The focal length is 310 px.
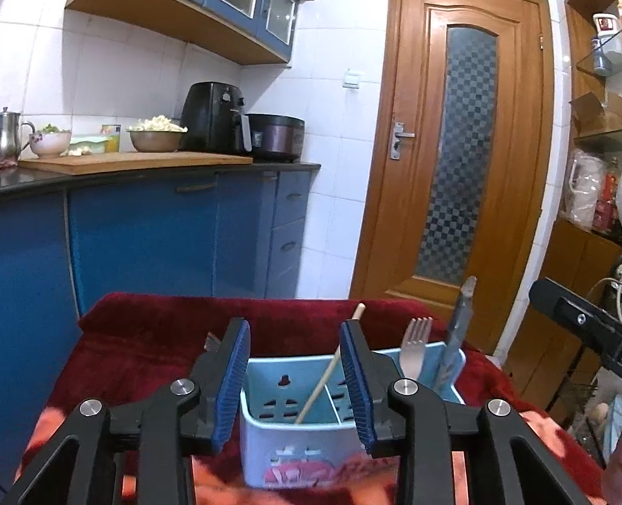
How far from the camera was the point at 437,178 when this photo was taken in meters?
1.365

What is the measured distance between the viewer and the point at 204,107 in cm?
102.0

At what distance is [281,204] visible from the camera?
130.3 cm

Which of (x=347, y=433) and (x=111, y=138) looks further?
(x=111, y=138)

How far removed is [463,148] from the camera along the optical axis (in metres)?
1.287

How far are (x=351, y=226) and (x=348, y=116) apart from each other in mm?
550

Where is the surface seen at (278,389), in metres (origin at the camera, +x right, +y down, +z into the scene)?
(-0.024, 0.107, 0.229)

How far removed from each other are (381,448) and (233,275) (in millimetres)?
1027

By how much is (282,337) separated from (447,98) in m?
1.352

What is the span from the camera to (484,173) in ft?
4.201

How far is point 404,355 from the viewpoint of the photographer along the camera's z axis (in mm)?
244

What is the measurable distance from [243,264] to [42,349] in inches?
30.12

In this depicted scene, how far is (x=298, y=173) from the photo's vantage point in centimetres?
138.6

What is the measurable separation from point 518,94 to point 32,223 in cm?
175.8

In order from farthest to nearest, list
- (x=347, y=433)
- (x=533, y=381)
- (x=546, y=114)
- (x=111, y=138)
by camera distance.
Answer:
(x=546, y=114), (x=533, y=381), (x=111, y=138), (x=347, y=433)

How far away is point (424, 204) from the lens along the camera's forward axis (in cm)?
141.3

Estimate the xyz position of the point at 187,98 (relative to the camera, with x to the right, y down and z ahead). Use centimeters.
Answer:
(-47.2, -59.3, 104.1)

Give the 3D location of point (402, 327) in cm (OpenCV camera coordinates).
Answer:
(15.0, 12.2, 48.9)

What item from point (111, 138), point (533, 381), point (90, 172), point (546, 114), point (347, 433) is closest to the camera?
point (347, 433)

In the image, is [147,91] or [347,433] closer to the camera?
[347,433]

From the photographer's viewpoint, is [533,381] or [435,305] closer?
[533,381]

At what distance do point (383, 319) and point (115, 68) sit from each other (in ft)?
3.862

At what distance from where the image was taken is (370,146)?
143.0 centimetres
